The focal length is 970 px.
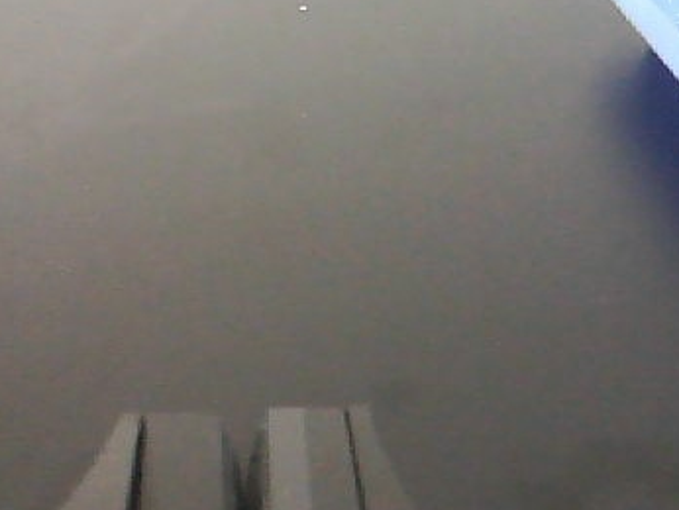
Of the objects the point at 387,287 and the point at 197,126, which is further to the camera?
the point at 197,126

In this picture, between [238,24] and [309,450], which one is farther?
[238,24]

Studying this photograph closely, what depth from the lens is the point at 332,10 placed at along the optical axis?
1.695 ft

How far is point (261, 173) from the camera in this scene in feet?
1.289

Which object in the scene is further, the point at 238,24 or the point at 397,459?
the point at 238,24

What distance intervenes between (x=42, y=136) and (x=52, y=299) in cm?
12.3

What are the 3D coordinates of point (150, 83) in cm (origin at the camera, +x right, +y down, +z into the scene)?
(-9.2, -8.4, 46.6)

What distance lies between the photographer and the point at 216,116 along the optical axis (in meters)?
0.435

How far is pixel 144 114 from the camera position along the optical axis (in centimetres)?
44.2

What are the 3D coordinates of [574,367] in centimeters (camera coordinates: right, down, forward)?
(6.9, 3.3, 29.6)

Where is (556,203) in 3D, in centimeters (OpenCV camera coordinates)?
(7.8, -1.9, 36.1)

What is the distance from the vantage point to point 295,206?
37.3 centimetres

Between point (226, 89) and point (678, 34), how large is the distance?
0.195 m

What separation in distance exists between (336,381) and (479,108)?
6.73 inches

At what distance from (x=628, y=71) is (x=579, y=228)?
0.119 metres

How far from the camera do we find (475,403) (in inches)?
11.26

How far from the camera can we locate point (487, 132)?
0.405 m

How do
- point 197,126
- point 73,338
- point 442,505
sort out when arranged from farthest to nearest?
1. point 197,126
2. point 73,338
3. point 442,505

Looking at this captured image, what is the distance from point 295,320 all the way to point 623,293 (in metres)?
0.105

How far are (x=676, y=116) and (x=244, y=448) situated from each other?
23.2cm

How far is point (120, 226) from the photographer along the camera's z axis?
37.0 centimetres

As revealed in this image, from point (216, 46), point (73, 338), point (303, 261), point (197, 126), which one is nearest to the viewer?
point (73, 338)

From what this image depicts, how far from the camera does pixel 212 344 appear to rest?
1.029 feet
